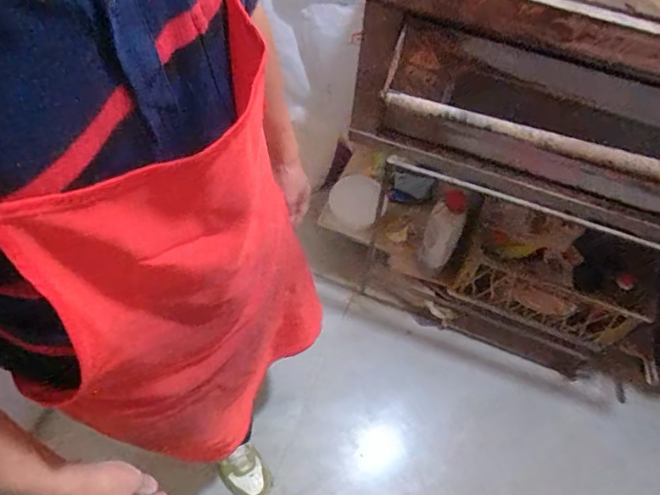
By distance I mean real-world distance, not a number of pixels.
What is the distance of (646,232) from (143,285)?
857mm

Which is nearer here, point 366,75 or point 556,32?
point 556,32

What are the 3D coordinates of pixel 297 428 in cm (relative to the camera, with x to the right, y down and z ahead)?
(-9.2, 51.0, 136.6)

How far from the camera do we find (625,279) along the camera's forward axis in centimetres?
111.1

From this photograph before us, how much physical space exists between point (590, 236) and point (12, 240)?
1191 millimetres

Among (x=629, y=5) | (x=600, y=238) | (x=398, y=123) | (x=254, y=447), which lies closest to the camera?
(x=629, y=5)

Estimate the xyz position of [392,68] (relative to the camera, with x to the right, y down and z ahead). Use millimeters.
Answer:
(96, -276, 746)

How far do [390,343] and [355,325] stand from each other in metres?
0.12

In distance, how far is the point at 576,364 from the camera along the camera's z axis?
1385 mm

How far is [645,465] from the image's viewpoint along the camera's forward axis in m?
1.32

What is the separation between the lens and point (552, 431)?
54.49 inches

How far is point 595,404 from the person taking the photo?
4.526 ft

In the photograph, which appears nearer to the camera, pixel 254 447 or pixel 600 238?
pixel 600 238

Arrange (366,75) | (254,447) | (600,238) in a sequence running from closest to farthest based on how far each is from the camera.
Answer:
1. (366,75)
2. (600,238)
3. (254,447)

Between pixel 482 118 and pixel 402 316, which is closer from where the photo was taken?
pixel 482 118

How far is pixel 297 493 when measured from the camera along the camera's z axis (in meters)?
1.28

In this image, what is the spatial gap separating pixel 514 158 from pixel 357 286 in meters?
0.77

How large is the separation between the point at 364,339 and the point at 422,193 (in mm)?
474

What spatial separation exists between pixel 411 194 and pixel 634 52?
802 mm

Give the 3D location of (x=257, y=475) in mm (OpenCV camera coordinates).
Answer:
(-183, 577, 1224)

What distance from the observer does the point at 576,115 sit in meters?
0.73

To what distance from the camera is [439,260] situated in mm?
1340

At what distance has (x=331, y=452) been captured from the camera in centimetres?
133.4
